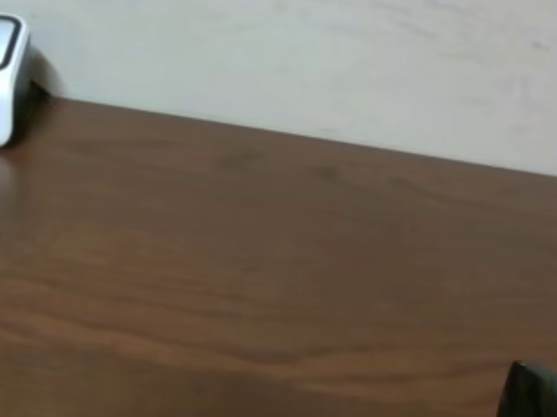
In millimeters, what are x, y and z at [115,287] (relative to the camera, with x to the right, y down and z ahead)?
(-103, 50, 354)

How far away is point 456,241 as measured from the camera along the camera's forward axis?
487mm

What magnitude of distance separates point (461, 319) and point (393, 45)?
275mm

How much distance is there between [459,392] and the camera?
1.130ft

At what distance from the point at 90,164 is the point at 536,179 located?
440mm

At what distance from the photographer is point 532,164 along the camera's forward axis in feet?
2.06

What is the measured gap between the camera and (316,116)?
1.943ft

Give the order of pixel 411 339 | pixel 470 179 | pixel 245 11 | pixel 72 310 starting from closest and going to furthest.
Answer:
1. pixel 72 310
2. pixel 411 339
3. pixel 245 11
4. pixel 470 179

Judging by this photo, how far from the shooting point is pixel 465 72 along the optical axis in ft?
1.88

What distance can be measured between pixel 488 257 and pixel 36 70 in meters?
0.45

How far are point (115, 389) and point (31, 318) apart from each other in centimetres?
7.1

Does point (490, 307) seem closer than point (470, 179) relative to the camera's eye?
Yes

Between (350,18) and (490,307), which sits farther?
(350,18)

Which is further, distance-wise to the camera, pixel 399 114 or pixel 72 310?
pixel 399 114

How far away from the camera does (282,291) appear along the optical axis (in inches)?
15.27

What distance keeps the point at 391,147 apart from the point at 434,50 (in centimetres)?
10.2

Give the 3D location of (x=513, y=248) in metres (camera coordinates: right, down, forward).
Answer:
(0.186, 0.032, 0.494)

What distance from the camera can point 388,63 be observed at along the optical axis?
1.856 feet

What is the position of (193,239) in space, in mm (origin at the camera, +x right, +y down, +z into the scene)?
(-62, 23, 416)

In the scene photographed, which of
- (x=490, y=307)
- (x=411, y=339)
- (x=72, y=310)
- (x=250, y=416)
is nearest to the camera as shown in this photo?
(x=250, y=416)

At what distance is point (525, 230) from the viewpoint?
0.52 metres

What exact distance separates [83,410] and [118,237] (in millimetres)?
147

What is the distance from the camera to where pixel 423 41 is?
21.89 inches
